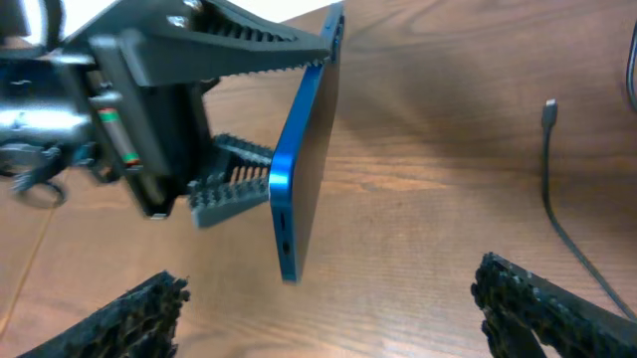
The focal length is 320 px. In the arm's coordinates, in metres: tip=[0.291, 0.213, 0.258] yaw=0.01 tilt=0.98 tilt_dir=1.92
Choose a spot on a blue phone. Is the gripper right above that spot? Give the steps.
Blue phone: at (295, 180)
Spot straight below the gripper: (441, 328)
Gap right in the picture ≈ -0.004 m
Gap up in the picture ≈ 0.036 m
Picture right, in the arm's axes = (cos(yaw), sin(yaw)) = (cos(0.01), sin(0.01)) = (1.000, 0.010)
Picture up, in the arm's axes = (-sin(yaw), cos(yaw)) = (-0.010, 1.000)
Move = gap right × picture right + gap up × picture up = -0.004 × (1.000, 0.010) + 0.036 × (-0.010, 1.000) = (-0.004, 0.036) m
New position = tip + move = (0.291, 0.213) + (-0.004, 0.036) = (0.287, 0.249) m
Distance to move = √((-0.004)² + 0.036²) = 0.036 m
Lined up (within 0.02 m)? 0.036 ≥ 0.02, so no
